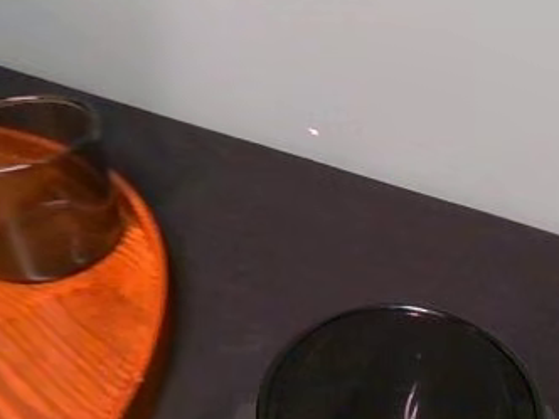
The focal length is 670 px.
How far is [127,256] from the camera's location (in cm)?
32.3

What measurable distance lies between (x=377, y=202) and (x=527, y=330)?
0.117 m

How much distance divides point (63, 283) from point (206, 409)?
101mm

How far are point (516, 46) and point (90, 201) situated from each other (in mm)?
206

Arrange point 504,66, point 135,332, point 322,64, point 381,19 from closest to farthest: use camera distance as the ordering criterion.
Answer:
point 135,332, point 504,66, point 381,19, point 322,64

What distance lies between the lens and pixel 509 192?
1.119 ft

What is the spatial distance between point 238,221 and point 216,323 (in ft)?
0.256

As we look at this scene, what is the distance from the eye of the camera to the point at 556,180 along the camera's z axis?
32.3 cm

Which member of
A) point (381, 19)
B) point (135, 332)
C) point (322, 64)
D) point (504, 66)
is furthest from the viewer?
point (322, 64)

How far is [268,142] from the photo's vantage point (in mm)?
422

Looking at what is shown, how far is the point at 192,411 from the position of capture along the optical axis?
0.249 m

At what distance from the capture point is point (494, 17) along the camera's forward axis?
0.990 feet

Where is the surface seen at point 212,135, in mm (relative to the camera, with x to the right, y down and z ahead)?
(-41, -47, 436)

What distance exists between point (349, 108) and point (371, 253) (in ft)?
0.309

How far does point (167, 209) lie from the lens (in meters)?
0.366

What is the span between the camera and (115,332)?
0.282m

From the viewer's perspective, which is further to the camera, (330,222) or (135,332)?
(330,222)

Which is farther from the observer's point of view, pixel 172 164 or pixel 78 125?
pixel 172 164

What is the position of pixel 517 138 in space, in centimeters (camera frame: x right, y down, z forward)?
(12.0, -3.6, 32.4)

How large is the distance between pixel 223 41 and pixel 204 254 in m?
0.143

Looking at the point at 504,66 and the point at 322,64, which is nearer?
the point at 504,66

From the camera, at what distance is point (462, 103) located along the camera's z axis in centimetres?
33.2

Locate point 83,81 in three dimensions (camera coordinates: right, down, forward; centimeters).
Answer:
(-13.8, -9.1, 49.9)
